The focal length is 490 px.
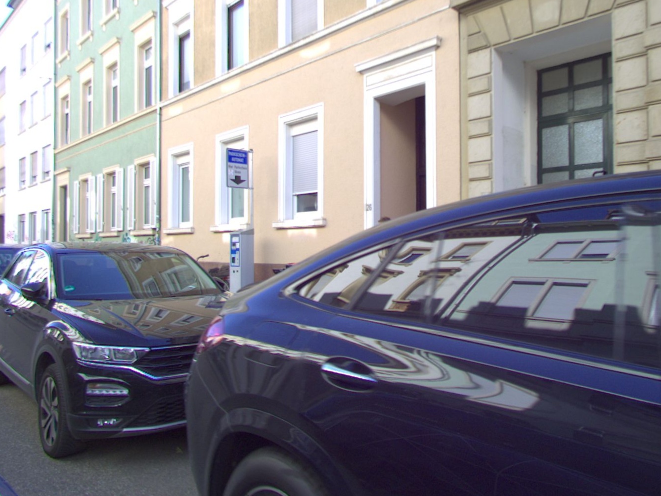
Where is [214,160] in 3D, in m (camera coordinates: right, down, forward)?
(-2.63, -1.95, 11.57)

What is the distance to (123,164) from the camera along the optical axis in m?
15.7

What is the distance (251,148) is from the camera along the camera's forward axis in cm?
1037

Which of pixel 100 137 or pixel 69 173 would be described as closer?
pixel 100 137

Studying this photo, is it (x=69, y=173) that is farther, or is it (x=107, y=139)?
(x=69, y=173)

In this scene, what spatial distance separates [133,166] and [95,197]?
329 cm

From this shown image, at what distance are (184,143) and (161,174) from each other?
1391 millimetres

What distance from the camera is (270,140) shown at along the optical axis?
32.8 feet

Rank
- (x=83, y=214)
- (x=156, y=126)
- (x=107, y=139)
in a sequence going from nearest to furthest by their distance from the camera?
(x=156, y=126)
(x=107, y=139)
(x=83, y=214)

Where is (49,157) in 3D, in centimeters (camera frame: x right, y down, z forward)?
(-1146, -364, 2137)

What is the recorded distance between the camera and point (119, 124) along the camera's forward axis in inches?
615

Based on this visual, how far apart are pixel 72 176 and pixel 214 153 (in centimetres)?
1021

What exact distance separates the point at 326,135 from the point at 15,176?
75.0 ft

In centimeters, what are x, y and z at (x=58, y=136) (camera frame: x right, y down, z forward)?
(-1073, -432, 2062)

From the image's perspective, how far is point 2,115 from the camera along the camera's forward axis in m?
28.0

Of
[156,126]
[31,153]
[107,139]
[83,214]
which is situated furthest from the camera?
[31,153]

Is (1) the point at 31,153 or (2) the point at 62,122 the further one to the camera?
(1) the point at 31,153

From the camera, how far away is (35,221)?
22976 millimetres

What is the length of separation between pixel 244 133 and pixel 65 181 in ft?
40.3

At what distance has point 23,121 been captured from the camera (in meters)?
25.0

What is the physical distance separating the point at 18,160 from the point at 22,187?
123 cm

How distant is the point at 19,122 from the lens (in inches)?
1003

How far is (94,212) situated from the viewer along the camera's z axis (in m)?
17.5
